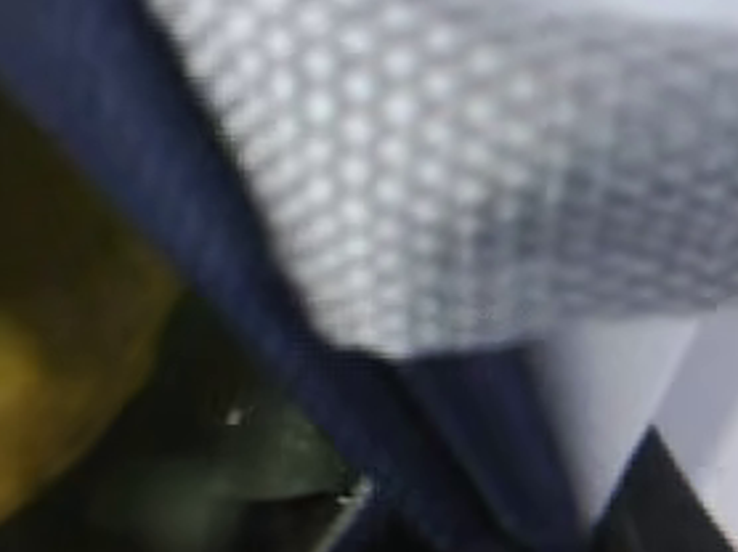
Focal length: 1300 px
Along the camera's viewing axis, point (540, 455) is 103 mm out.
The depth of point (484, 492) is 98 mm.
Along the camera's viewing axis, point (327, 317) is 100 mm out.
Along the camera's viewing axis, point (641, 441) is 105 mm out.
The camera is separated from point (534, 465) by 102 mm.
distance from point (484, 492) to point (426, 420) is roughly 7 mm
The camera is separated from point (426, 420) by 101 mm.
